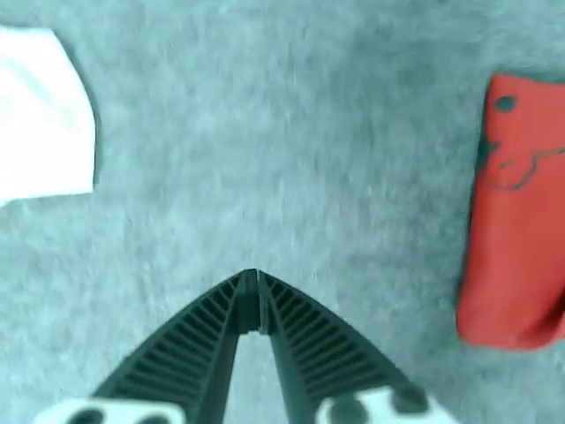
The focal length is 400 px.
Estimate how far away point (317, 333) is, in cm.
9.9
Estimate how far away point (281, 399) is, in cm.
25.9
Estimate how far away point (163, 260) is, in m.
0.25
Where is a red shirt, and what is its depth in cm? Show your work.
Pixel: (516, 213)
Endpoints: (510, 75), (510, 349)
Span in pixels = 349 - 75 = 274 px
Real span ≈ 15.4 cm
Distance = focal length · real span / span in pixels = 400 · 15.4 / 274 = 22.5 cm
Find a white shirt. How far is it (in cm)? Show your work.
Pixel: (44, 109)
Endpoints: (47, 29), (47, 195)
Span in pixels = 195 - 29 = 166 px
Real span ≈ 9.6 cm
Distance = focal length · real span / span in pixels = 400 · 9.6 / 166 = 23.1 cm
